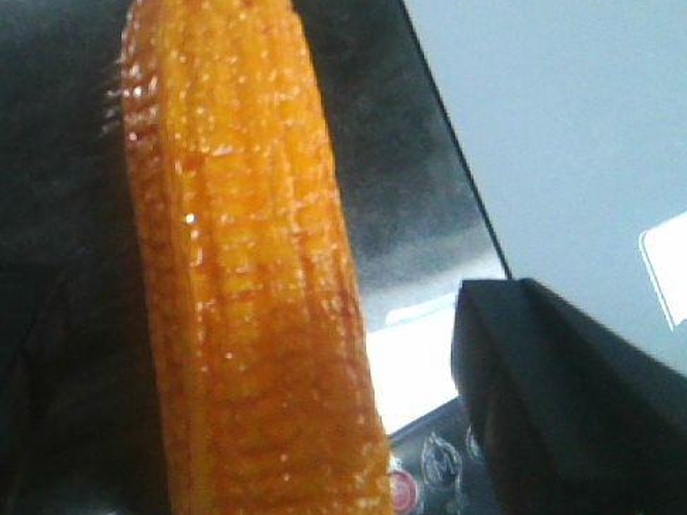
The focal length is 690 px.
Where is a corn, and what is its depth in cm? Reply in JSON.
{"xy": [276, 442], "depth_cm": 11.9}
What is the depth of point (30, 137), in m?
0.153
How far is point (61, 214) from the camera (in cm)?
15.2
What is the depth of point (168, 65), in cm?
12.9
